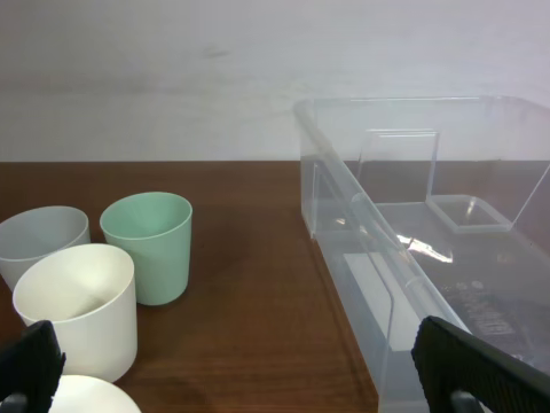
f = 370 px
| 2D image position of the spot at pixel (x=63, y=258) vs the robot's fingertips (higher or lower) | higher |
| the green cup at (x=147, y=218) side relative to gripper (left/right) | left |
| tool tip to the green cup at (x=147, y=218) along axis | 24.2 centimetres |
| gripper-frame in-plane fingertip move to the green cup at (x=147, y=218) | left by 8.9 centimetres, down by 9.3 centimetres |
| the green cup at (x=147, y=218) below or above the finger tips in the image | above |
